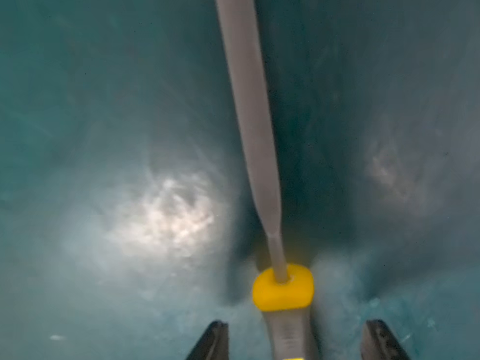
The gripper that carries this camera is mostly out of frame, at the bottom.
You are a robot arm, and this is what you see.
Question: How far is the file located at 250,99 displaced sideways from the gripper fingers, in cm? Return JSON. Count right as positive.
Answer: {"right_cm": -0.7}

Question: According to the camera on the gripper, do we move up or down to point at the file located at 250,99? Return JSON.
Answer: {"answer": "up"}

